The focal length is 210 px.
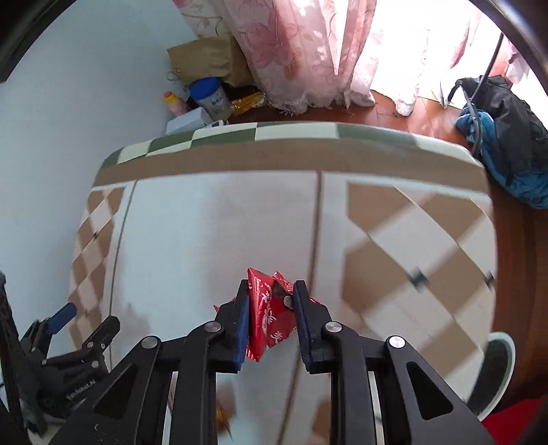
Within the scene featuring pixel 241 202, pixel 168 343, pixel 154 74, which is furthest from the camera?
pixel 154 74

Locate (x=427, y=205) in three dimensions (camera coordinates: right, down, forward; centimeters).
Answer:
(12.7, -2.3, 13.8)

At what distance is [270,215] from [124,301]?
0.193 metres

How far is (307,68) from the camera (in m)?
0.540

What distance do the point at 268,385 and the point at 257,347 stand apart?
69 mm

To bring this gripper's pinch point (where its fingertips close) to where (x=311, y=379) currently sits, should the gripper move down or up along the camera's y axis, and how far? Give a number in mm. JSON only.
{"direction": "down", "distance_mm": 74}

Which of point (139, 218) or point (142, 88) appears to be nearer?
point (139, 218)

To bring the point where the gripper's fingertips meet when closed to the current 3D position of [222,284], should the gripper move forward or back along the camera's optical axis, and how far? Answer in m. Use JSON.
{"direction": "forward", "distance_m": 0.036}

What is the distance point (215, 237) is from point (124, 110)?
74.0 cm

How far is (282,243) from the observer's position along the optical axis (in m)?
0.161

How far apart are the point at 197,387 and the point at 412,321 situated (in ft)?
0.485

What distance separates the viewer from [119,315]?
18.6cm

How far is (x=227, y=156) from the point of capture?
197mm

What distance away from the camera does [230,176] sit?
0.620 feet

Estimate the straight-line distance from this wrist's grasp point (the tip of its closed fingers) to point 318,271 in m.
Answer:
0.039

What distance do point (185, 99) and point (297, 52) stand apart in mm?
539

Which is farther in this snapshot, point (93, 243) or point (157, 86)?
point (157, 86)

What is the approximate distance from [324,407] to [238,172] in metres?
0.216

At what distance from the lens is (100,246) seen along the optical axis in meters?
0.223

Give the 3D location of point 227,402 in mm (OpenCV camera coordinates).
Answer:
(-39, 147, 137)

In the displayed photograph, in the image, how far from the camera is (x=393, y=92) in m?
0.599

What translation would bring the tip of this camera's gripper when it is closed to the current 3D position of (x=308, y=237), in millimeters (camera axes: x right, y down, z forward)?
(26, -33, 28)

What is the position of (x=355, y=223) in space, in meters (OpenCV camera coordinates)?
(0.063, -0.007, 0.151)

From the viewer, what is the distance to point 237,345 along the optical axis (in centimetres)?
7.1

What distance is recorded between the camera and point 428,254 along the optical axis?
0.427 feet

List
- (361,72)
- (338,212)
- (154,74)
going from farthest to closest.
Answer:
(154,74)
(361,72)
(338,212)
